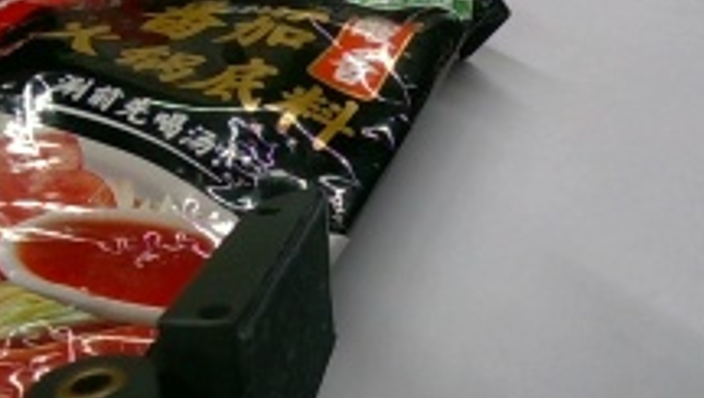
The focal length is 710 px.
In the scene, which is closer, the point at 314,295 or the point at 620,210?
the point at 314,295

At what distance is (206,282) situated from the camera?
0.256ft

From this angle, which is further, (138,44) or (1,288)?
(138,44)

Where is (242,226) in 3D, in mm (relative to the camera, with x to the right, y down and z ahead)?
(-13, 3, 91)

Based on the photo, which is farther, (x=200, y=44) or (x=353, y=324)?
(x=200, y=44)

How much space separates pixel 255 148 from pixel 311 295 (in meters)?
0.06

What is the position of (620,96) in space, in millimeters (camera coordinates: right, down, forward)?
(81, -31, 203)

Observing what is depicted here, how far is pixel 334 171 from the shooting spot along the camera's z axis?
0.15 m

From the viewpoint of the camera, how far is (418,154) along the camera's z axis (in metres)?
0.19

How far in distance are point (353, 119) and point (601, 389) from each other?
0.08m

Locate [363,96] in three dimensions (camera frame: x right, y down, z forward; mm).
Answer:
(3, -23, 162)

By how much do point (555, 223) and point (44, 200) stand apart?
0.11 m

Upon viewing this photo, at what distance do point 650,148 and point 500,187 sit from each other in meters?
0.05

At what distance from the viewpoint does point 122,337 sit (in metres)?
0.12

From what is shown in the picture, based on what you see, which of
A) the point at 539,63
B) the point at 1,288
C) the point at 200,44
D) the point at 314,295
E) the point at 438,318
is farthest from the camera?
the point at 539,63

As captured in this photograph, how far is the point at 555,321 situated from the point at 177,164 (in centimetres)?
8.5

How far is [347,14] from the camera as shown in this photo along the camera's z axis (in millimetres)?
181

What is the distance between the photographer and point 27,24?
17.5cm

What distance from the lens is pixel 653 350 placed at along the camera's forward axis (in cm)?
14.6

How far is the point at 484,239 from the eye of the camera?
16.8 cm

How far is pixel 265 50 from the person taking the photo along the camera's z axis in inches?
6.62

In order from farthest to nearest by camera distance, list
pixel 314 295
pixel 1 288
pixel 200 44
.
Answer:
1. pixel 200 44
2. pixel 1 288
3. pixel 314 295

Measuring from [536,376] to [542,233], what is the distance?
3.9cm
